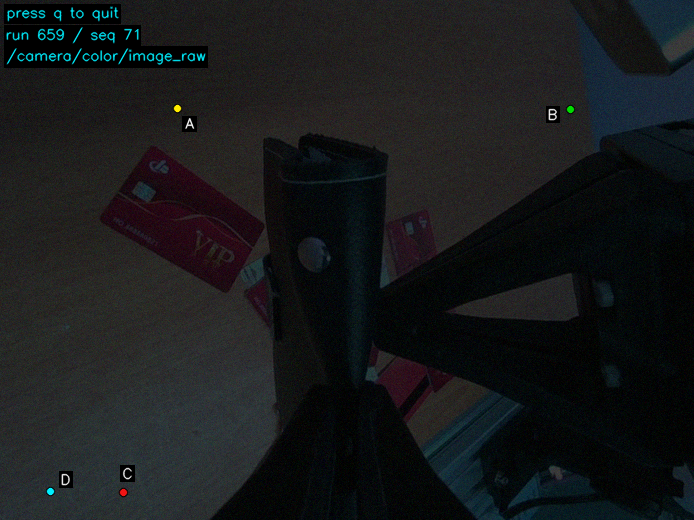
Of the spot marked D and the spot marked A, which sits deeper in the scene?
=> The spot marked A.
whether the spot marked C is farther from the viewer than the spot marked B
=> Nope.
